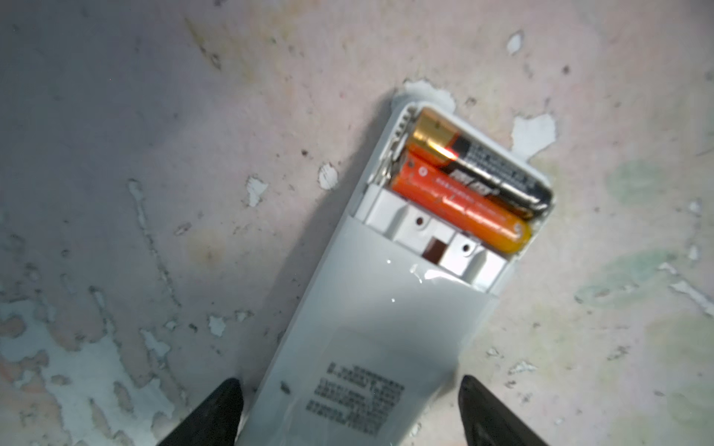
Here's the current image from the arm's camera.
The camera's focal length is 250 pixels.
Which way to the black battery at (486, 165) from the tool tip, left or right?
Answer: right
What left-right shift would put the TCP in line with the loaded remote at (367, 328) in metres?
Answer: 0.007 to the right
Can you tell me how I should move the hand, sideways, vertically and forward or back, to get to the orange battery at (459, 204) in metres?
Answer: 0.032 to the right, 0.066 up, 0.004 forward
Looking at the wrist feed, should the fingers be moved up or down to point at the loaded remote at (367, 328)?
Answer: up
How far above or below the gripper's pointing line is the black battery at (486, 165) in the wrist camera image in metres?
Answer: 0.075 up
Robot, how far forward along the gripper's axis is the black battery at (486, 165) from your fingertips in metres? Number only.
Answer: 0.007
